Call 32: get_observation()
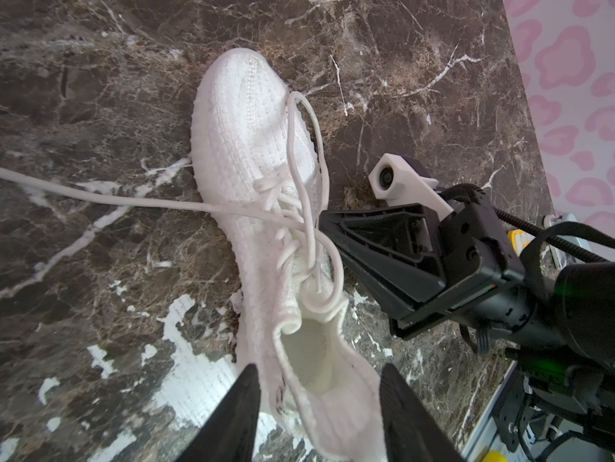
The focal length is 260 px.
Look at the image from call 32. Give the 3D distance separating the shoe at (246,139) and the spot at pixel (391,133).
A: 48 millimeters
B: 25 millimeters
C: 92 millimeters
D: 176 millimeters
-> D
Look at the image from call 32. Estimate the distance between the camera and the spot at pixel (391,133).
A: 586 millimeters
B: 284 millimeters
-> B
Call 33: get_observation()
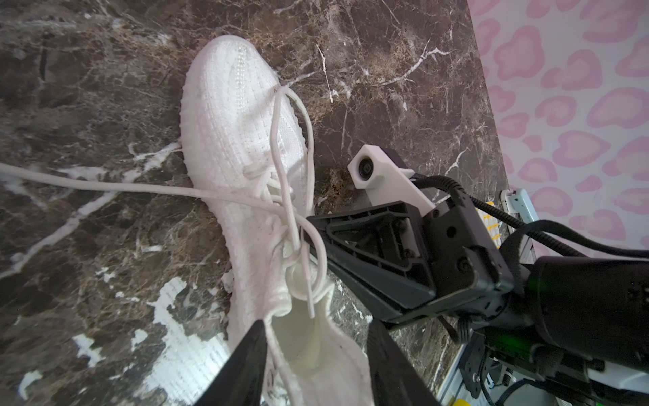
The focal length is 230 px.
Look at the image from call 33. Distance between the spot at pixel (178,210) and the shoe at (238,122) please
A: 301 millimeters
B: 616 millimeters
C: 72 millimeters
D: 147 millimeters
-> C
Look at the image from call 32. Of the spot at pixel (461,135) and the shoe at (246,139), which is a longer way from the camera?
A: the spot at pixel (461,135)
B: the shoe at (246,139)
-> A
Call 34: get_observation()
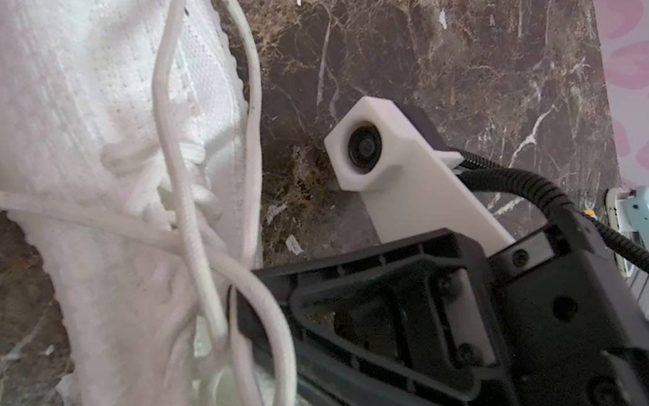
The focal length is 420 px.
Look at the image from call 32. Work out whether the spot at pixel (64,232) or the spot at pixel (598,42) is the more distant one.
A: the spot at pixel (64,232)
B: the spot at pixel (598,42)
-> B
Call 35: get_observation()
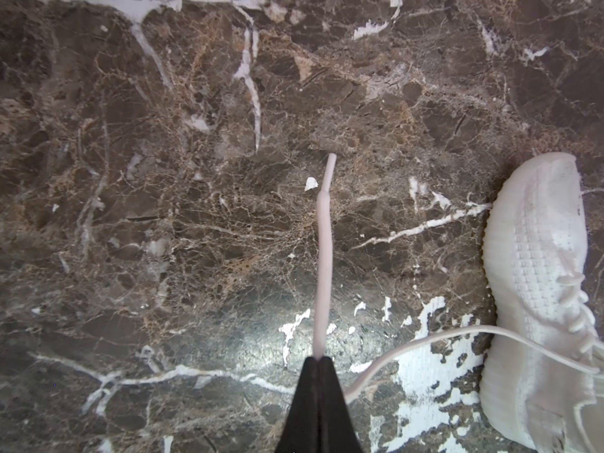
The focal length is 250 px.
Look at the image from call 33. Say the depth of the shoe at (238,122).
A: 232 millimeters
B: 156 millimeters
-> B
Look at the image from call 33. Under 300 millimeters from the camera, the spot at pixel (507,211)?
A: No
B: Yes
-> A
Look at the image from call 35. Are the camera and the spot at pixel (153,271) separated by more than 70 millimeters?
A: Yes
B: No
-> A
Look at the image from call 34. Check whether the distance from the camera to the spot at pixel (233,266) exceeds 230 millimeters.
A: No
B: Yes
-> A
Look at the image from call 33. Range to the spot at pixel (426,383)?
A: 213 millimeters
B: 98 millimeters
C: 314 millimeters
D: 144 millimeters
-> C
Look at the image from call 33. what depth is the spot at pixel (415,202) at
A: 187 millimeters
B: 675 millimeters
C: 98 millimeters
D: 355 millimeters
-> A
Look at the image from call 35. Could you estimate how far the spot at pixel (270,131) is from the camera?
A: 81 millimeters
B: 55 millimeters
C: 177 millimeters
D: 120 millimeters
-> C
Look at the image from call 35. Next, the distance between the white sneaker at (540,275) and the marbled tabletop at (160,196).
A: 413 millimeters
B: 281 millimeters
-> B
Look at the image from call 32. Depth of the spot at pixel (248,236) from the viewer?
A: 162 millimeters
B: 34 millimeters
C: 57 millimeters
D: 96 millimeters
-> A
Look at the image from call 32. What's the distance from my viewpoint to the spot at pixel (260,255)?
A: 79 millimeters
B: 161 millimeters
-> B
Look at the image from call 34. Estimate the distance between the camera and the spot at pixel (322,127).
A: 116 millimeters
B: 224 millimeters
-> B
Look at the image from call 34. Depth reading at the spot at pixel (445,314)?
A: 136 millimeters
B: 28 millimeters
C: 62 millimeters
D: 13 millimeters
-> A
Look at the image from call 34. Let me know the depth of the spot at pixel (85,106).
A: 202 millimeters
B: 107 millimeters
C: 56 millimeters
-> B
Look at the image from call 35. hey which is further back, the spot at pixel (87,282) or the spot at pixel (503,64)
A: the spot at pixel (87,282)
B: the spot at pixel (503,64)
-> B
